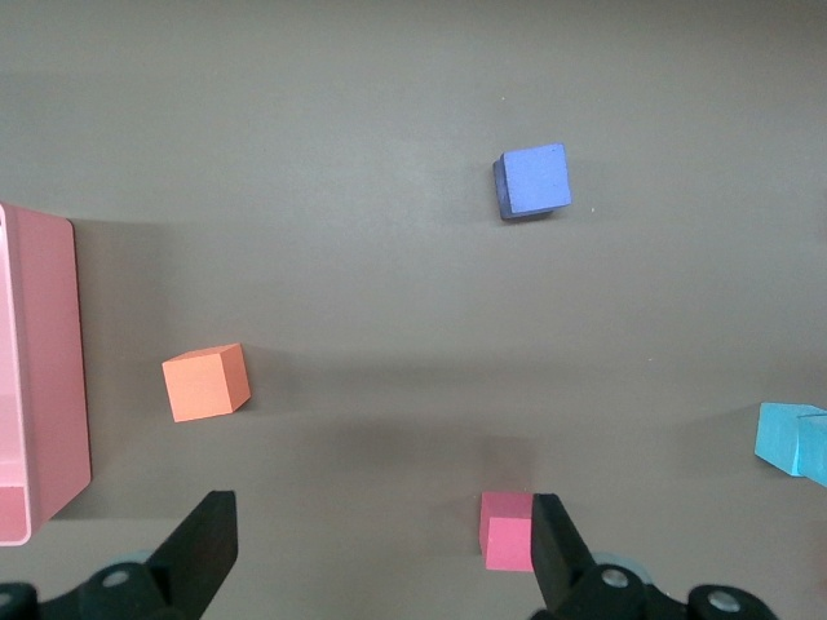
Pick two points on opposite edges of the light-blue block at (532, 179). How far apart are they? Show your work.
Physical size ≈ 6.1 cm
Opposite edges: (527, 149), (538, 213)
Apparent size = sqrt((538 - 527)^2 + (213 - 149)^2) = 65 px
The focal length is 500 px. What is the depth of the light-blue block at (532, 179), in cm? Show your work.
Distance = focal length * physical size / apparent size = 500 * 6.1 / 65 = 46.9 cm
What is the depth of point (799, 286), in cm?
55.0
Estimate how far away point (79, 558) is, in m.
0.576
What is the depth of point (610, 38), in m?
0.517
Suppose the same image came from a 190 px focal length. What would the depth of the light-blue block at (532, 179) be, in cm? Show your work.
Distance = focal length * physical size / apparent size = 190 * 6.1 / 65 = 17.8 cm
